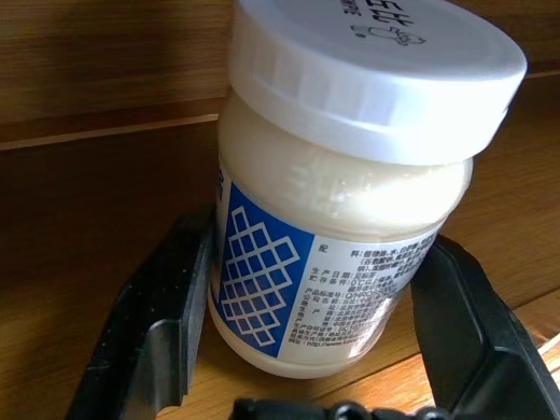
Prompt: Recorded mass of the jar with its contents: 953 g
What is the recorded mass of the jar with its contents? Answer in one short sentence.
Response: The recorded mass of the jar with its contents is 953 g.

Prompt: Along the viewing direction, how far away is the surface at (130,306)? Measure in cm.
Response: 7.2

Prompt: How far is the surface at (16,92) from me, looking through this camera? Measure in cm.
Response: 16.6

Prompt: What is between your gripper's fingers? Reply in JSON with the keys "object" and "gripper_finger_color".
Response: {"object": "jar", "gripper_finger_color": "black"}

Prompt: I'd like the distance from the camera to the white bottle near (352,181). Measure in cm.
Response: 6.9

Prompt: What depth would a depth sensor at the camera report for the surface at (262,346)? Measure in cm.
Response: 10.3

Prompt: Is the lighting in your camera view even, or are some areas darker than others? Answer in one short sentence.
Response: The lighting is uneven, with bright highlights on the lid and dark shadows on the wood.

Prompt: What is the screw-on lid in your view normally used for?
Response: It is normally used to close the container and keep its contents sealed.

